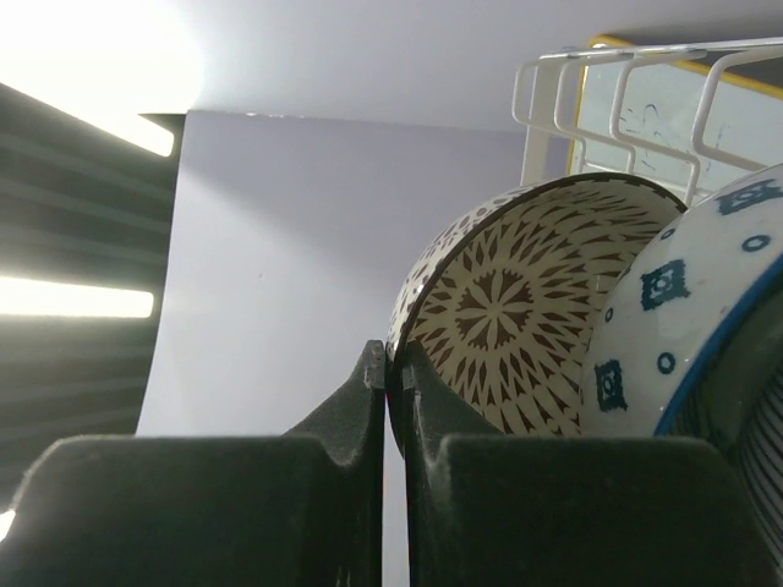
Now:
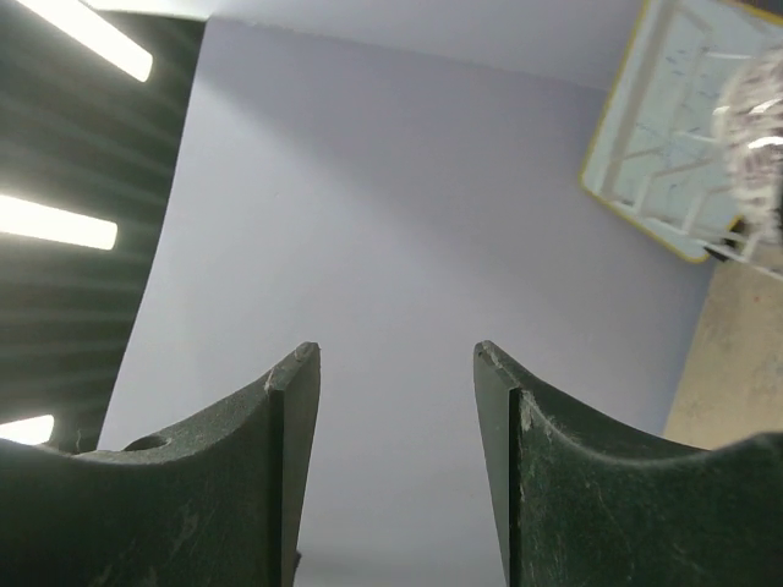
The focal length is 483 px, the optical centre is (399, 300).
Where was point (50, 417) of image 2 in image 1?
hidden
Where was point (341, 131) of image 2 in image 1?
[318, 208]
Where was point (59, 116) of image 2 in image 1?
[91, 202]
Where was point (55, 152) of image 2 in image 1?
[90, 234]
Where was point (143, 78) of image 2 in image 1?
[167, 155]
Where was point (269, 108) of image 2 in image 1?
[249, 192]
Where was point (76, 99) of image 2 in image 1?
[106, 184]
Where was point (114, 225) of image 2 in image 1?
[149, 295]
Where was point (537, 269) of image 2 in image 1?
hidden
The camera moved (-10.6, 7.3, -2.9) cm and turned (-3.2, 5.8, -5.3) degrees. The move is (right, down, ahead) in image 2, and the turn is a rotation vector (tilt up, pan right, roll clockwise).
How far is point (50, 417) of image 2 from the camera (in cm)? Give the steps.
In image 1: hidden, so can't triangulate
Depth: about 212.9 cm
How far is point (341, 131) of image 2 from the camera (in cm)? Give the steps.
In image 1: (318, 208)
Lens distortion: small
Corrected for the turn = (318, 208) rotated by (3.2, -5.8, 5.3) degrees = (276, 168)
Parallax in x = 276 - 341 = -65 px
Pixels from centre = 276 - 399 = -123 px
Depth = (focal length * move right - pixels from centre * move ahead) / parallax = (483 * (-10.6) - (-123) * (-2.9)) / (-65) = (-5119.8 - 356.7) / (-65) = -5476.5 / (-65) = 84.3 cm
